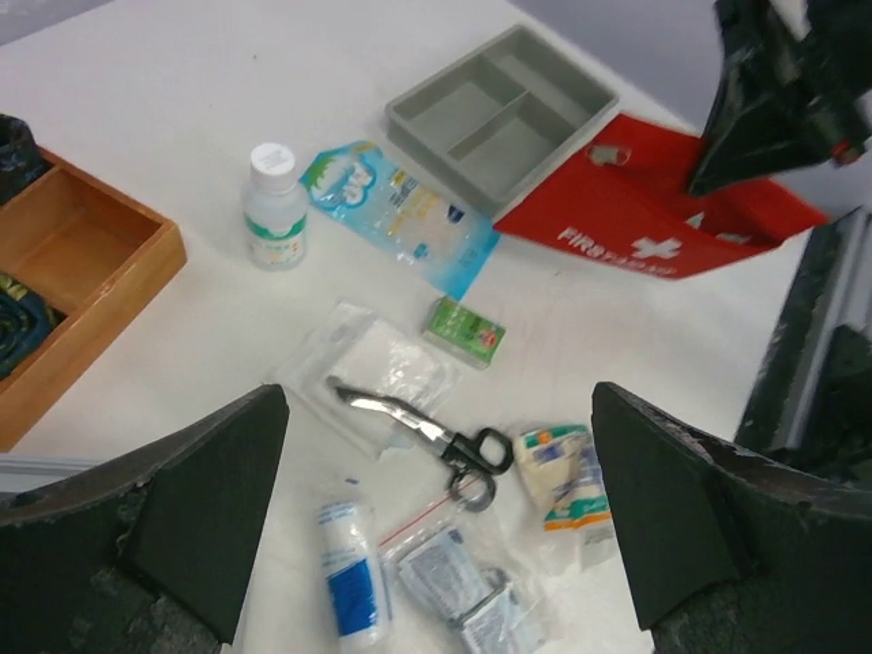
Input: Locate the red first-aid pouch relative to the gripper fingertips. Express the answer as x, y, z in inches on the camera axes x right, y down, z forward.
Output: (4.6, -3.9, 8.0)
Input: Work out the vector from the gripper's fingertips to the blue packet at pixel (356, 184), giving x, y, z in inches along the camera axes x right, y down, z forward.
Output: (-2.9, -5.5, 12.0)
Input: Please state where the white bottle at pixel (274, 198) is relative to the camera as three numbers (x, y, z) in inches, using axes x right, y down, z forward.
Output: (-4.5, -3.4, 13.9)
